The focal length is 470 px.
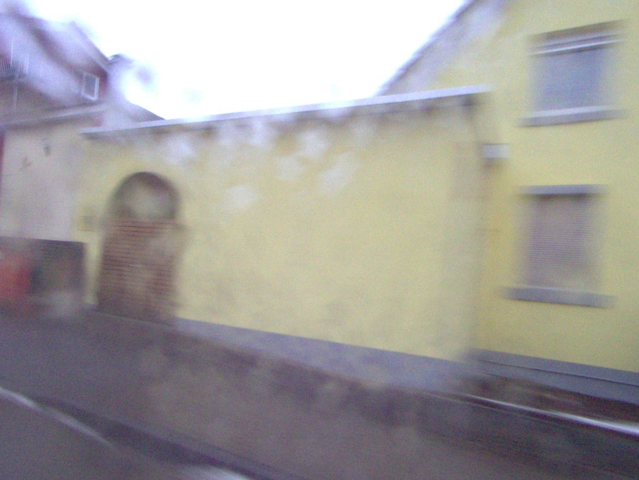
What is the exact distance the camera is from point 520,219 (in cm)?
773

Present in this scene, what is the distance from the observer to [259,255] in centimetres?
749

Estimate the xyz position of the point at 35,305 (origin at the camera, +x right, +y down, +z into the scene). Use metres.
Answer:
(-5.23, 1.15, 8.27)

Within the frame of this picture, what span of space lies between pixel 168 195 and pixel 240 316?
5103mm

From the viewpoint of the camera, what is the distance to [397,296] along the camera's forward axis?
6.53 meters

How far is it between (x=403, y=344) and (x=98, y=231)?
632 cm

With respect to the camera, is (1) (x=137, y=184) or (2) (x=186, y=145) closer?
(2) (x=186, y=145)

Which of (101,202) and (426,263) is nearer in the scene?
(426,263)

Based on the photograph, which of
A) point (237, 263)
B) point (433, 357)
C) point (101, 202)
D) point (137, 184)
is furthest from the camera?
point (137, 184)

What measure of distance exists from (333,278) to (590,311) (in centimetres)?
377

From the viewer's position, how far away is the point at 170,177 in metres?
8.39

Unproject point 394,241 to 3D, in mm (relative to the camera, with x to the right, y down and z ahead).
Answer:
(1029, 24, 6620)

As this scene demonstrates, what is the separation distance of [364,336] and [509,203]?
3.23 m

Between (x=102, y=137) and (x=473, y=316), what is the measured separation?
7.51 meters

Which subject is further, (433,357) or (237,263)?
(237,263)

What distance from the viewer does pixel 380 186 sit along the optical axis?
675 centimetres

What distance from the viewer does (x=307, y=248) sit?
7161mm

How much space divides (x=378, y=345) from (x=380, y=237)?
1.43 metres

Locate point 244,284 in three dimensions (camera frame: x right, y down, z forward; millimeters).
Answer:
(-1229, 695, 7572)

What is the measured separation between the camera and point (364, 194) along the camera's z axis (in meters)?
6.84

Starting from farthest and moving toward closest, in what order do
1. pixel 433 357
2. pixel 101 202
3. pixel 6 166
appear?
pixel 6 166 → pixel 101 202 → pixel 433 357

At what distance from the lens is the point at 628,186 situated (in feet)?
23.2

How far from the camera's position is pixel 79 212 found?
9269mm
